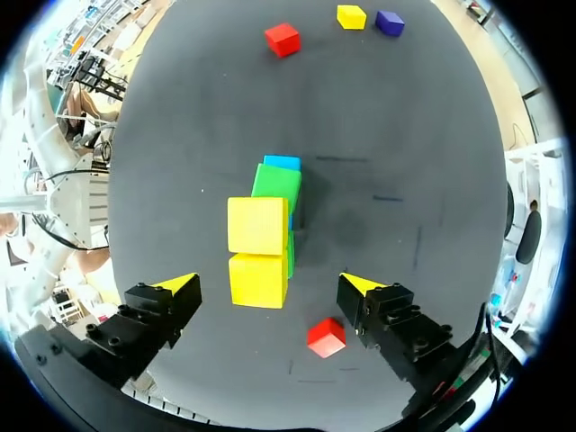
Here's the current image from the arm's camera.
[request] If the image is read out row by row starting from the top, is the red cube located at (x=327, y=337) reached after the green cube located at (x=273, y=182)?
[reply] yes
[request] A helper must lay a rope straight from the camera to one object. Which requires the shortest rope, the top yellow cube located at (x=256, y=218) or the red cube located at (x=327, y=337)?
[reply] the top yellow cube
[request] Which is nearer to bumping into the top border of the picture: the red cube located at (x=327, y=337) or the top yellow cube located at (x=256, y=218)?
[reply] the top yellow cube
